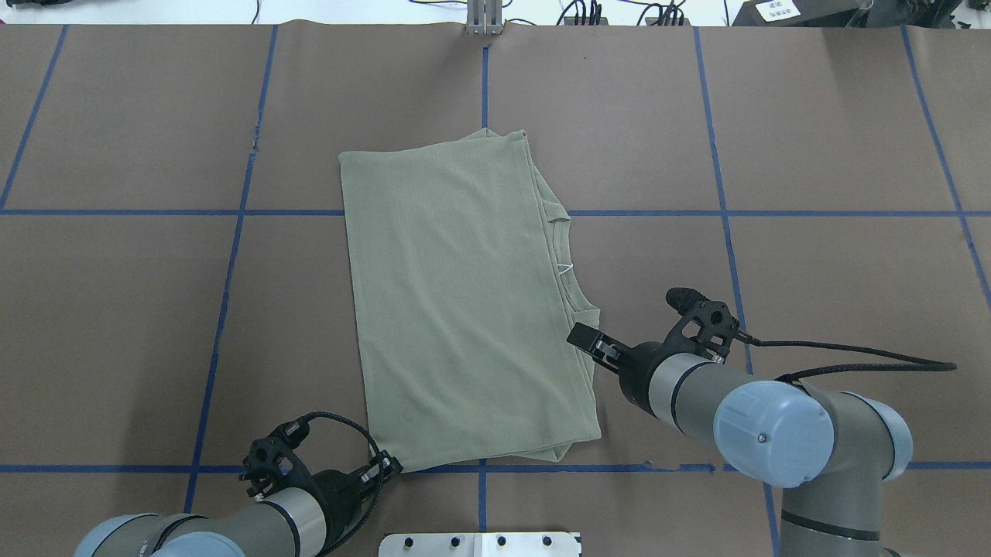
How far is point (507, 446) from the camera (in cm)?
74.9
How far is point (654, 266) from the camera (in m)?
0.864
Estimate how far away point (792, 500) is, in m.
0.475
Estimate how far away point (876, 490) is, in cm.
44.8
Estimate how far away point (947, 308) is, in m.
0.853
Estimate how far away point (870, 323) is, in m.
0.833
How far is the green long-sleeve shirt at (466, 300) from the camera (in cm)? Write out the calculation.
Actual span ≈ 34.1 cm
Endpoints: (356, 312), (576, 288)
Apparent span = √((576 - 356)² + (312 - 288)²) = 221 px
Focal length ≈ 540 px
Distance = focal length · actual span / apparent span = 540 · 34.1 / 221 = 83.3 cm
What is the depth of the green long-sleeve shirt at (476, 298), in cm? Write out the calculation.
Actual span ≈ 52.8 cm
Endpoints: (458, 137), (493, 459)
Apparent span = √((493 - 458)² + (459 - 137)²) = 324 px
Distance = focal length · actual span / apparent span = 540 · 52.8 / 324 = 88.0 cm
